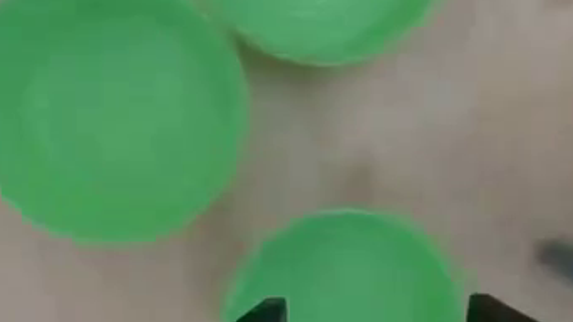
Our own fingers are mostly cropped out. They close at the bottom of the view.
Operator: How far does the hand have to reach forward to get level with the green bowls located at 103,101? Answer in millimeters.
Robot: Approximately 168 millimeters.
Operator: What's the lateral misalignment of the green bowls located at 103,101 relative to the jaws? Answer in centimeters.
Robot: Left: 11.7 centimeters.
